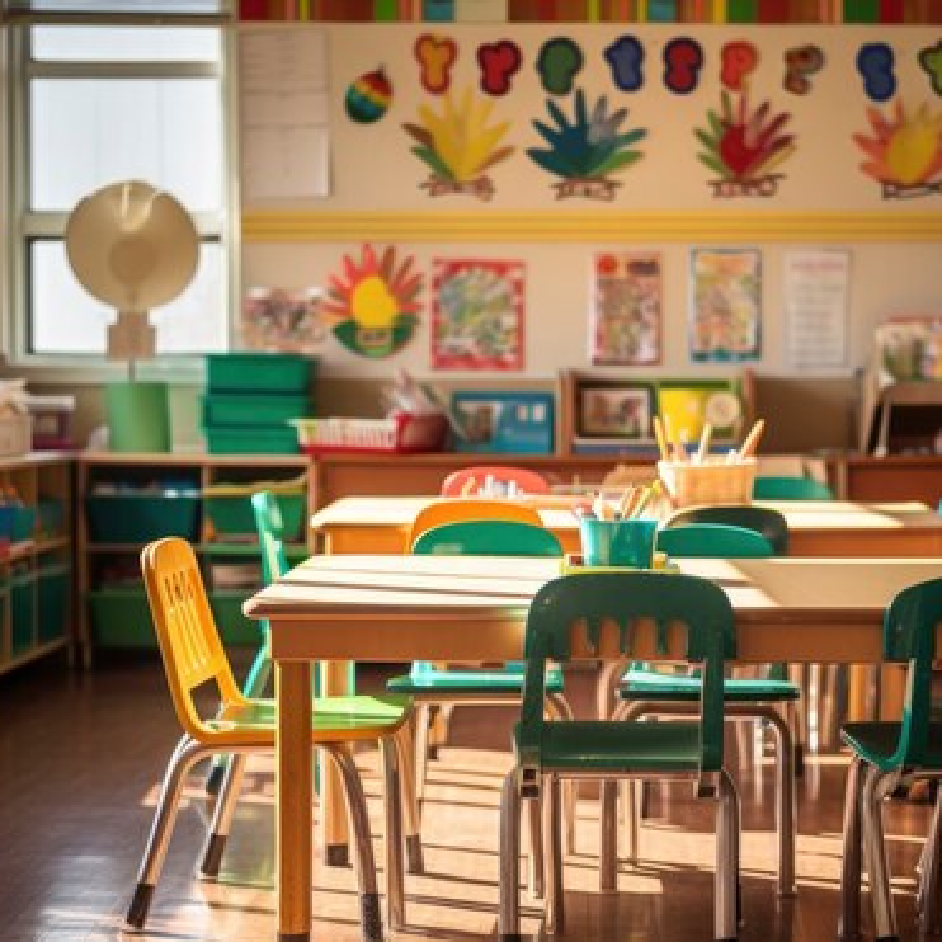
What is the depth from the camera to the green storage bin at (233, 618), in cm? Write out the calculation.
Opposite edges: (228, 589), (247, 647)
Actual size across the view ≈ 24.6 cm
Apparent size = sqrt((247 - 228)^2 + (647 - 589)^2) = 61 px
Focal length ≈ 2170 px
Depth = focal length * actual size / apparent size = 2170 * 24.6 / 61 = 875.1 cm
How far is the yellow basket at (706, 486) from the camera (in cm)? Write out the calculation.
Opposite edges: (658, 477), (756, 470)
Actual size across the view ≈ 28.3 cm
Apparent size = sqrt((756 - 658)^2 + (477 - 470)^2) = 98 px
Depth = focal length * actual size / apparent size = 2170 * 28.3 / 98 = 626.6 cm
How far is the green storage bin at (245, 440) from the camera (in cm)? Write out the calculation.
Opposite edges: (204, 441), (298, 440)
Actual size across the view ≈ 37.9 cm
Apparent size = sqrt((298 - 204)^2 + (441 - 440)^2) = 94 px
Depth = focal length * actual size / apparent size = 2170 * 37.9 / 94 = 874.9 cm
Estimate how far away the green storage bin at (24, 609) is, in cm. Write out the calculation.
Opposite edges: (23, 573), (25, 651)
Actual size across the view ≈ 29.6 cm
Apparent size = sqrt((25 - 23)^2 + (651 - 573)^2) = 78 px
Depth = focal length * actual size / apparent size = 2170 * 29.6 / 78 = 823.5 cm
